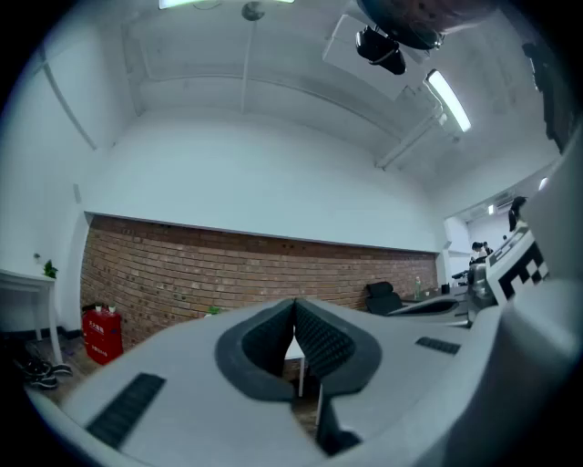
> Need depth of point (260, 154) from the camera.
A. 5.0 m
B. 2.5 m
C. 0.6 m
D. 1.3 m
D
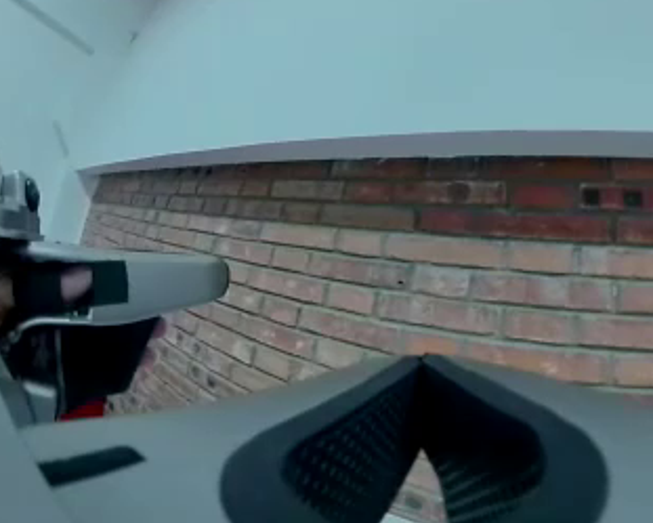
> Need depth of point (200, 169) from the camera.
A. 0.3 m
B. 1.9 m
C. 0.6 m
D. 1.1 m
D
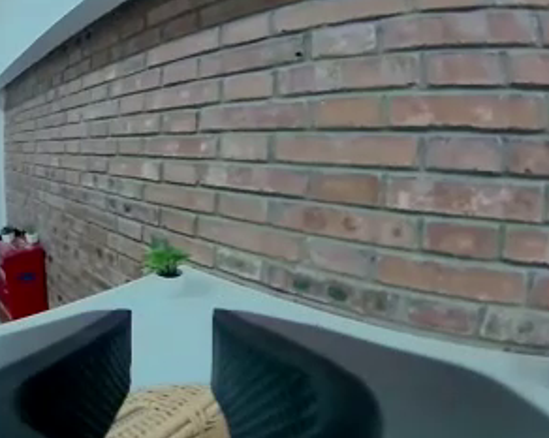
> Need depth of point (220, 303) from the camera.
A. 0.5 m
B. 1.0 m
A
